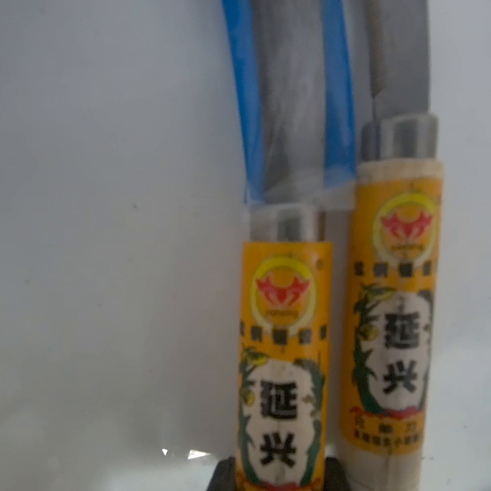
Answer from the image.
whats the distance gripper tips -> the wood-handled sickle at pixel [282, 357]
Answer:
1.9 inches
